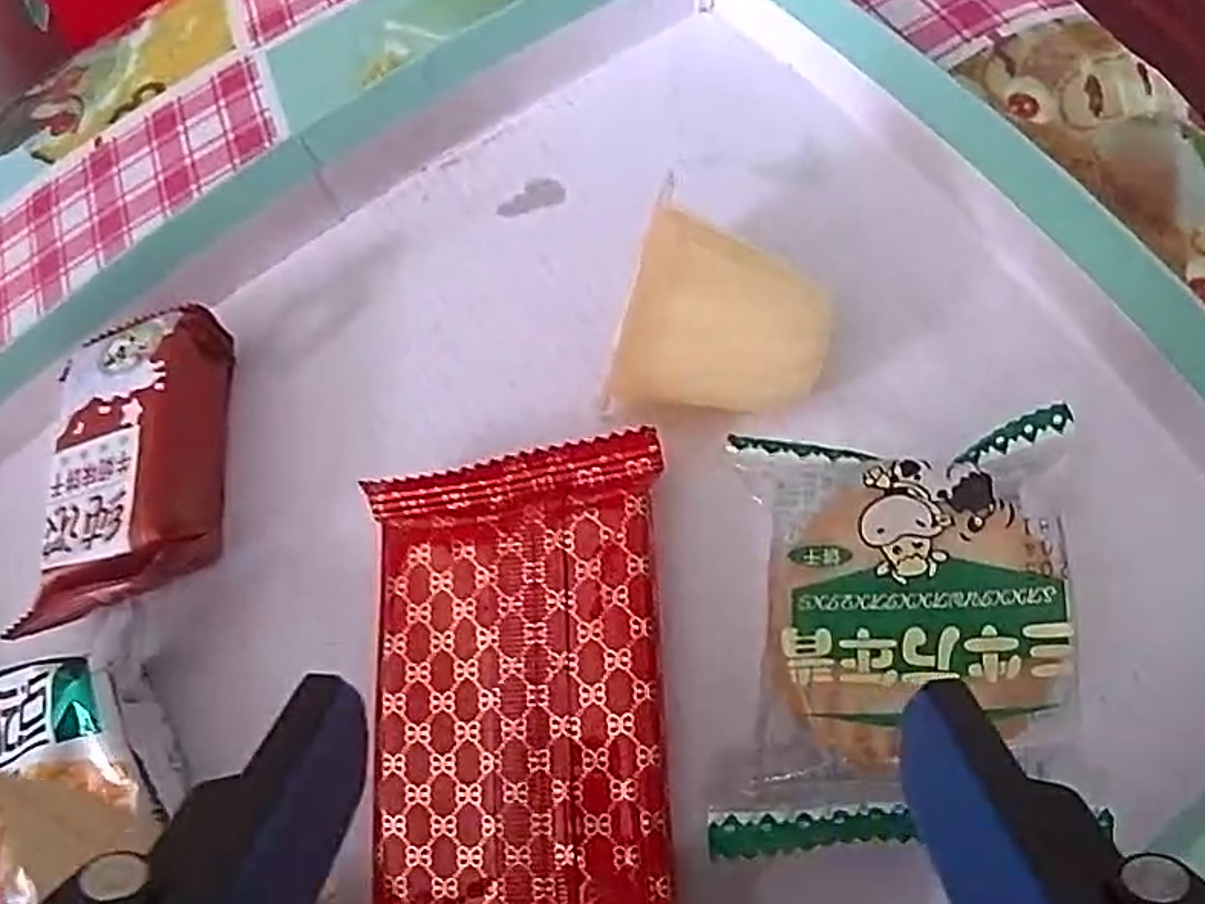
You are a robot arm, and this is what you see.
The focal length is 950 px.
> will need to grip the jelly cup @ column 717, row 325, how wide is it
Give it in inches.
1.5 in
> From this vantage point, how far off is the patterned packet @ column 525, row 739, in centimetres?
16.0 cm
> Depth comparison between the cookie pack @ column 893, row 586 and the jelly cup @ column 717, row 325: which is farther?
The jelly cup
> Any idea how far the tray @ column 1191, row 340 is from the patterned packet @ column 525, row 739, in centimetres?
14.1 cm
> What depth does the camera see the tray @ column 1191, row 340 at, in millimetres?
151 mm
